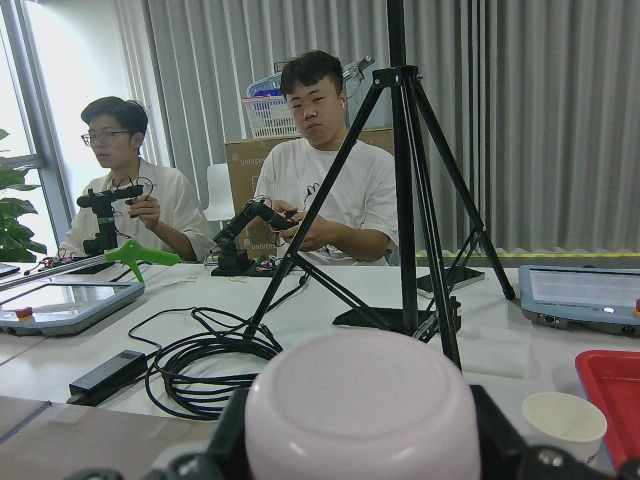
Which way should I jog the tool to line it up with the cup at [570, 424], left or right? Going by the photo, right.
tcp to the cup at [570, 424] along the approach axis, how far Roughly 9.9 inches ahead of the tips.
